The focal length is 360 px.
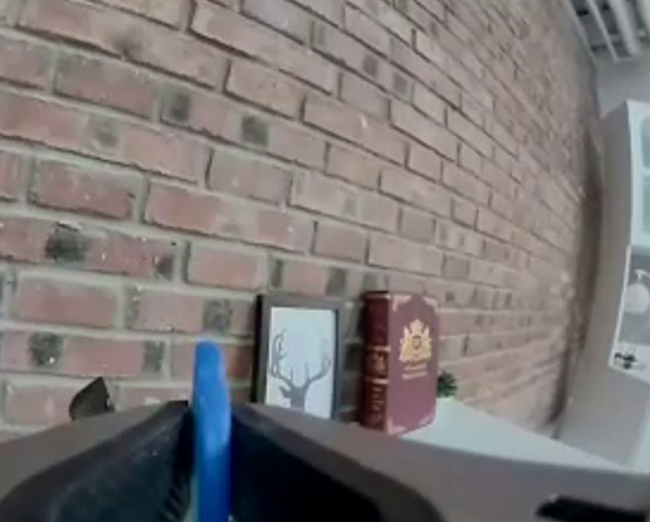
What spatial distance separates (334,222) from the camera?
1.773ft

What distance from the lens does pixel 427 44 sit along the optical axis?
68.4cm

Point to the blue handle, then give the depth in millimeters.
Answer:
[208,392], 101 millimeters

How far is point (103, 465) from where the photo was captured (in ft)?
0.195

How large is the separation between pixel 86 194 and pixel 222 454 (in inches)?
12.42

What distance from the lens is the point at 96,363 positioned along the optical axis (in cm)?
32.8

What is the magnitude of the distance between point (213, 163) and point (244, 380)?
0.932 ft

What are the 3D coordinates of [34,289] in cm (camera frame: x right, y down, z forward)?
(-27.8, 3.5, 27.5)

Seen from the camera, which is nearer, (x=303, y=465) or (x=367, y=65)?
(x=303, y=465)

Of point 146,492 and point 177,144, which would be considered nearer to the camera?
point 146,492

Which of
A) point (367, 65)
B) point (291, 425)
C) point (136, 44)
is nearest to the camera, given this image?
point (291, 425)

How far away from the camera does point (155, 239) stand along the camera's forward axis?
35.8cm

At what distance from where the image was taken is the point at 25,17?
22.4 cm

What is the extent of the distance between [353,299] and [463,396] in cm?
55.7

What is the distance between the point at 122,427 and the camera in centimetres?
7.7

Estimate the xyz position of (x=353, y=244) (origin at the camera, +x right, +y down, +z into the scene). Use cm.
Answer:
(4.4, -2.5, 57.3)

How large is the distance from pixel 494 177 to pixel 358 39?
1.773 feet

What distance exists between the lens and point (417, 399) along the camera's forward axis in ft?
1.990
